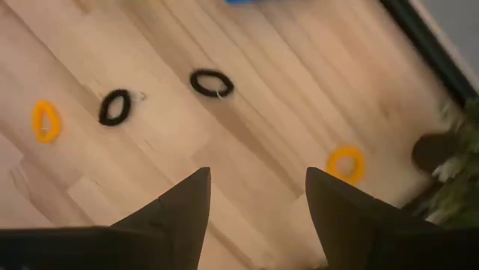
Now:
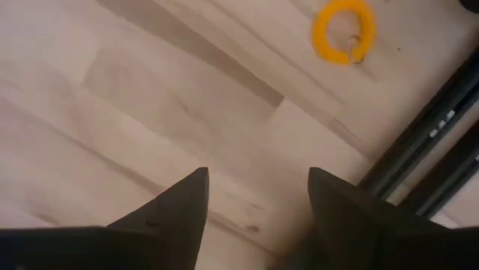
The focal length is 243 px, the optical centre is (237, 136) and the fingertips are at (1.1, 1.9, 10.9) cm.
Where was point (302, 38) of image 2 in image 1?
[321, 164]
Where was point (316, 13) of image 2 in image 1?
[332, 153]
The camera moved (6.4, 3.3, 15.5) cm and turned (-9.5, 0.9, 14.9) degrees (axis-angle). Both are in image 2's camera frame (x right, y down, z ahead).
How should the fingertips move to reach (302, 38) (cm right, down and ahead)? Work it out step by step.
Match in image 1: (321, 164)
Lens distortion: small
Corrected for the turn = (321, 164) rotated by (9.5, -0.9, -14.9) degrees = (316, 102)
Disparity in y = 102 − 38 = 64 px
Pixels from centre = 102 − 136 = -34 px
Depth = (focal length × move down − pixels from centre × move ahead) ÷ disparity = (243 × 3.3 − (-34) × 15.5) ÷ 64 = (801.9 − (-527)) ÷ 64 = 1328.9 ÷ 64 = 20.8 cm
Right of the camera = (x − centre x) × depth ÷ focal length = (302 − 237) × 20.8 ÷ 243 = 5.6 cm
Down from the camera = (y − centre y) × depth ÷ focal length = (38 − 136) × 20.8 ÷ 243 = -8.4 cm
From the fingertips = (right, down, depth) − fingertips = (5.6, -8.4, 20.8) − (1.1, 1.9, 10.9) = (4.5, -10.3, 9.9) cm
Between the fingers? no
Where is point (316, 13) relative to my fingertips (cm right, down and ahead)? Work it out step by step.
Match in image 1: (332, 153)
Lens distortion: small
Corrected for the turn = (332, 153) rotated by (9.5, -0.9, -14.9) degrees = (325, 88)
Disparity in y = 88 − 13 = 75 px
Pixels from centre = 88 − 136 = -48 px
Depth = (focal length × move down − pixels from centre × move ahead) ÷ disparity = (243 × 3.3 − (-48) × 15.5) ÷ 75 = (801.9 − (-744)) ÷ 75 = 1545.9 ÷ 75 = 20.6 cm
Right of the camera ≈ 6.9 cm
Down from the camera ≈ -10.5 cm
From the fingertips = (right, down, depth) − fingertips = (6.9, -10.5, 20.6) − (1.1, 1.9, 10.9) = (5.8, -12.4, 9.7) cm
Between the fingers? no
